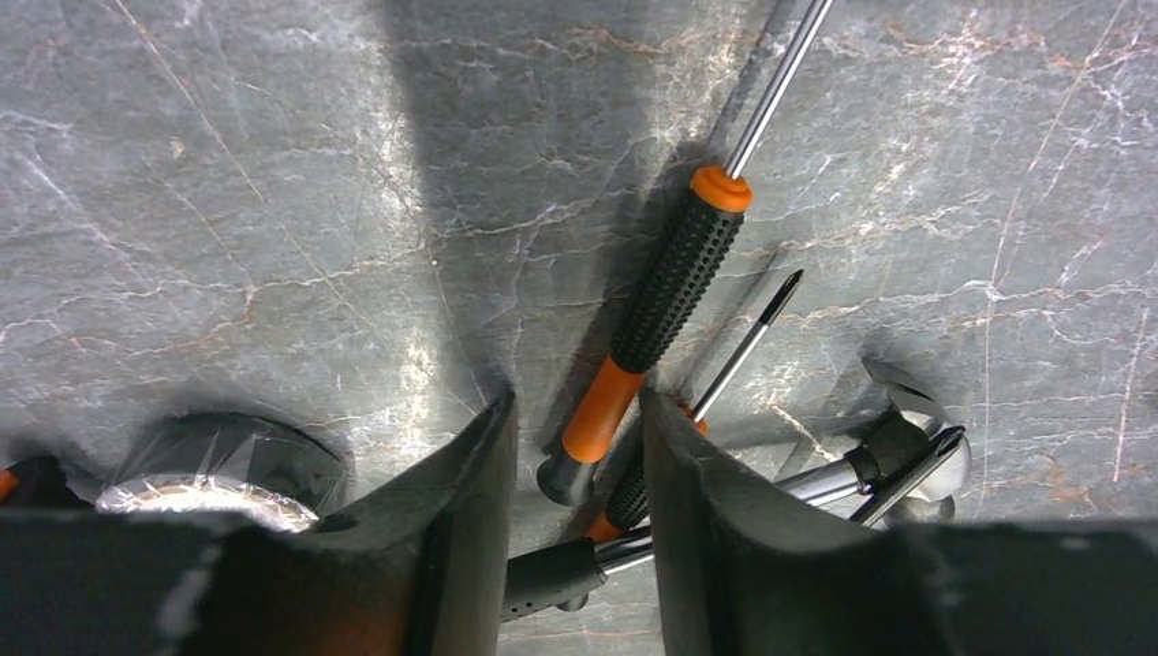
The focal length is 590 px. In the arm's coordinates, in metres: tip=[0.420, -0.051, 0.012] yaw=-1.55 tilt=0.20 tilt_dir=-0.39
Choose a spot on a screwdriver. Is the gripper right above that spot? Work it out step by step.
Screwdriver: at (697, 238)
Spot straight below the gripper: (580, 403)
Offset right in the image ~ 0.021 m
Offset up in the image ~ 0.052 m
Image right, in the arm's axes = (cos(yaw), sin(yaw)) = (cos(-1.55), sin(-1.55)) = (0.021, -1.000)
Image up, in the arm's axes = (-sin(yaw), cos(yaw)) = (1.000, 0.021)
Move = offset right * image right + offset up * image up = 0.021 * (0.021, -1.000) + 0.052 * (1.000, 0.021) = (0.052, -0.020) m
Goal = tip + move = (0.420, -0.051) + (0.052, -0.020) = (0.472, -0.071) m
Distance to move = sqrt(0.052**2 + (-0.020)**2) = 0.056 m
Lined up (within 0.02 m)? 0.056 >= 0.02, so no
